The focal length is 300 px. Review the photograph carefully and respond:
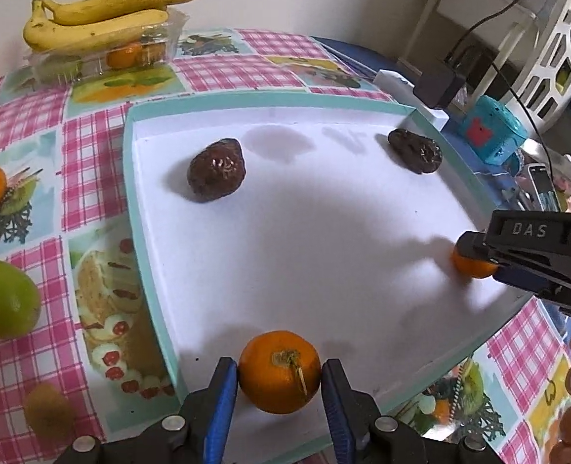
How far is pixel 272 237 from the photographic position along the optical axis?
0.574ft

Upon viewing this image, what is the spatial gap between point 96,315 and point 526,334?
32.0 centimetres

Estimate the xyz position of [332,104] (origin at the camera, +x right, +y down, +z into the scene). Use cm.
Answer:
(4.2, -11.7, 25.7)

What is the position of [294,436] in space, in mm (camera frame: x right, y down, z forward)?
(5, 92, 115)

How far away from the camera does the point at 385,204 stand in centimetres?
22.1

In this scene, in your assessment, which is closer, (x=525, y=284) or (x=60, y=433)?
(x=60, y=433)

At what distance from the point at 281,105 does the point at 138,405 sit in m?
0.231

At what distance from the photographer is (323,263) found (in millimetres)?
174

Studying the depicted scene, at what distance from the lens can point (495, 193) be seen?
0.308m

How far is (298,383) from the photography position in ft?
0.322

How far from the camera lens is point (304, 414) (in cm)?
12.2

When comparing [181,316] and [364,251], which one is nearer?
[181,316]

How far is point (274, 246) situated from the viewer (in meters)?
0.172

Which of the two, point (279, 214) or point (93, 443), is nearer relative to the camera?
point (93, 443)

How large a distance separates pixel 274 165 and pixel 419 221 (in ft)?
0.389

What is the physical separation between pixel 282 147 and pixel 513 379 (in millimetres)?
255

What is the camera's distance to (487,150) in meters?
0.351
